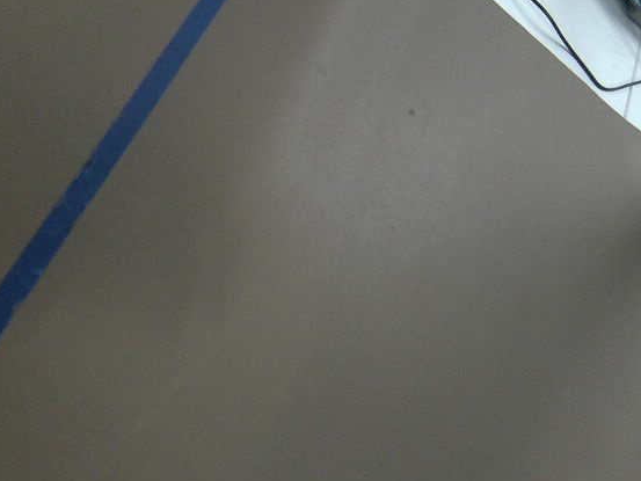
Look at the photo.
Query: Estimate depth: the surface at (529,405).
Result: 31.0 cm.
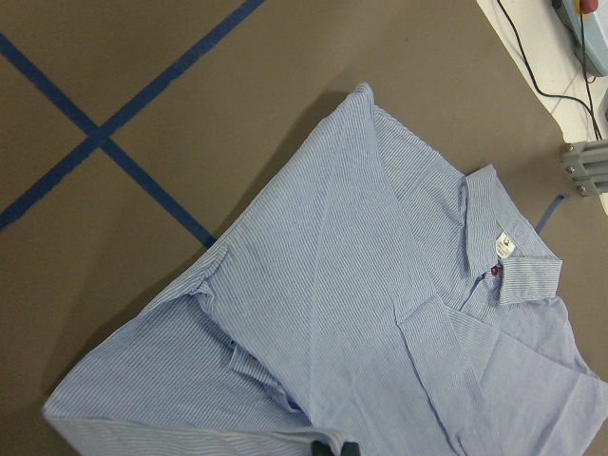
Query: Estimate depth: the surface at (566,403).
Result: 53.6 cm.
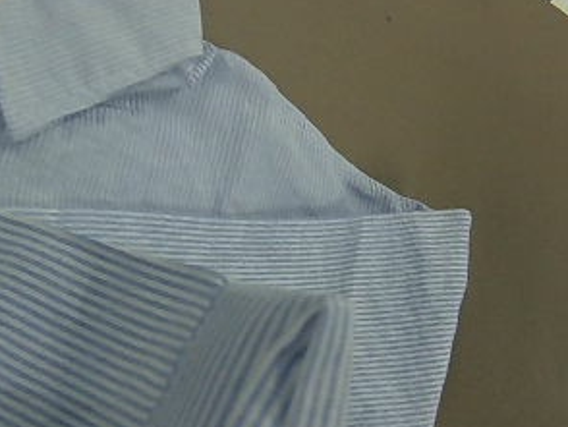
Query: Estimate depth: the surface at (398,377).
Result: 40.2 cm.
